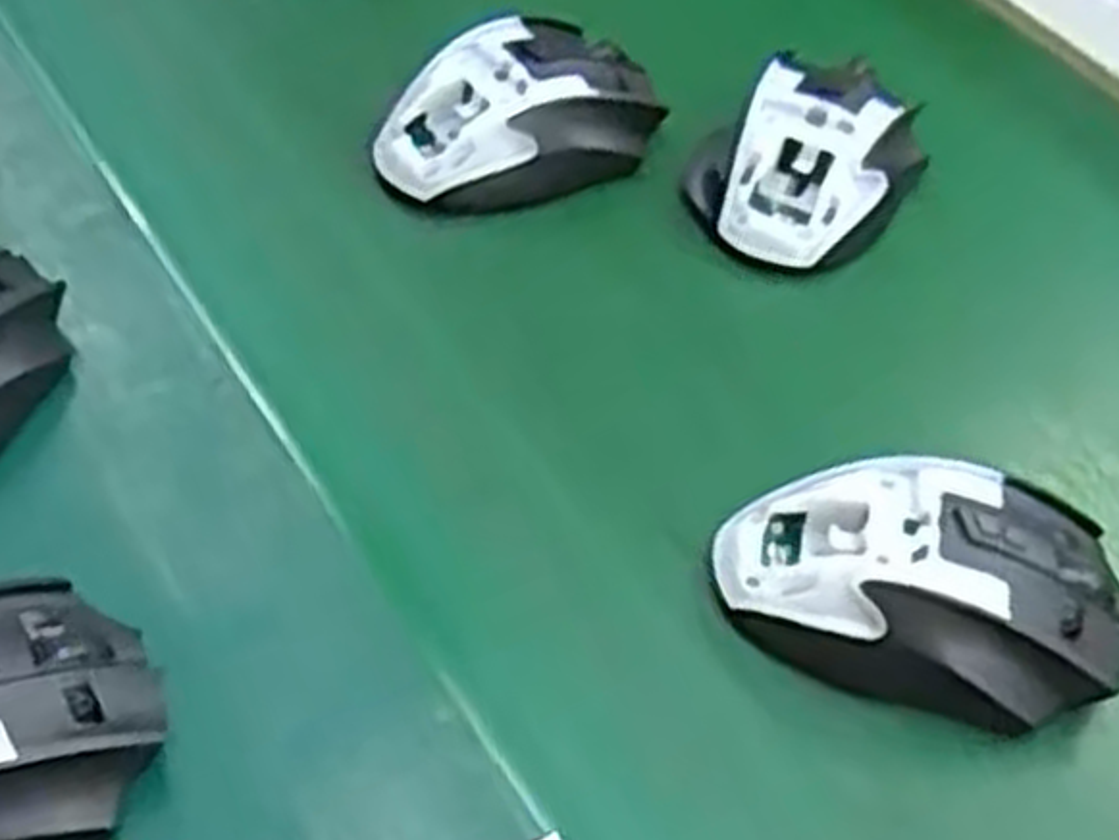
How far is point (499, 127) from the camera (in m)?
0.541
